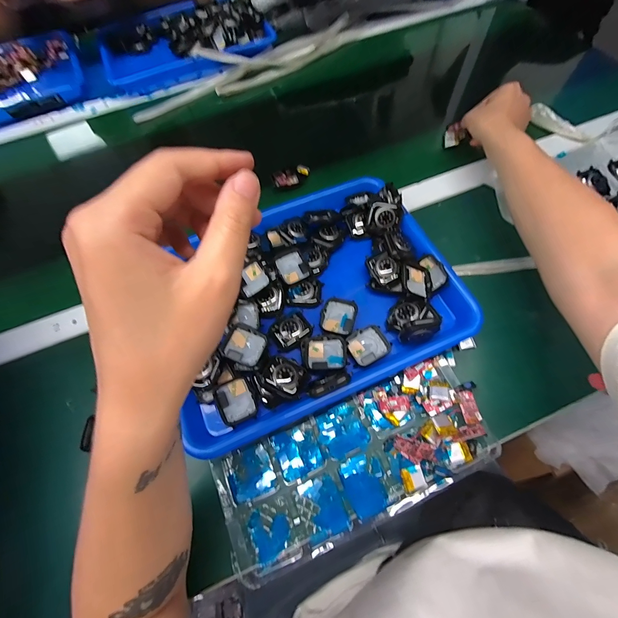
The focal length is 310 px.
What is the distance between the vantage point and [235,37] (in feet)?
1.934

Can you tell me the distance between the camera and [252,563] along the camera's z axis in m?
0.268

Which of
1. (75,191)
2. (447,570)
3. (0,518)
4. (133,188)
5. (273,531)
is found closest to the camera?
(133,188)

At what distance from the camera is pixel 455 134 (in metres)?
0.474

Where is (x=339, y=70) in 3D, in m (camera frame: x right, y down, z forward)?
(0.078, -0.607, 0.784)

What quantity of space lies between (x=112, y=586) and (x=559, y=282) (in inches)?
16.15

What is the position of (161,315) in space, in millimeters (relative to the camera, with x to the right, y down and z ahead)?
(-57, 2, 120)

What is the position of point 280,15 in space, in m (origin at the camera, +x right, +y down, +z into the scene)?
(-0.059, -0.599, 0.629)

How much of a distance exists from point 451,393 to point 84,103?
78.2cm

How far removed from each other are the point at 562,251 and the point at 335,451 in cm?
28.6

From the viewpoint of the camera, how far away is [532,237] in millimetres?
323

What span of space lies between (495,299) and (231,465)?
352 millimetres

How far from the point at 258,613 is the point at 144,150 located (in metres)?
0.983

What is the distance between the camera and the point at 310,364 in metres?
0.317

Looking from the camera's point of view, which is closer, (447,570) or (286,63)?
(447,570)

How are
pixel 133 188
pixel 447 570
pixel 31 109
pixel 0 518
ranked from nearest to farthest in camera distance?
pixel 133 188 → pixel 447 570 → pixel 0 518 → pixel 31 109

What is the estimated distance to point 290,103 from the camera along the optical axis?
2.591ft

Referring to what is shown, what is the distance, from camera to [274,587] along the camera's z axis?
41.9 centimetres

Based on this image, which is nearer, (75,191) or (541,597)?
(541,597)

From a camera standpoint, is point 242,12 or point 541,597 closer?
point 541,597

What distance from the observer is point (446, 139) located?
0.480m

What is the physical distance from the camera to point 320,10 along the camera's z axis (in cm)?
62.0

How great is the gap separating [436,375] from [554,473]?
56.0cm
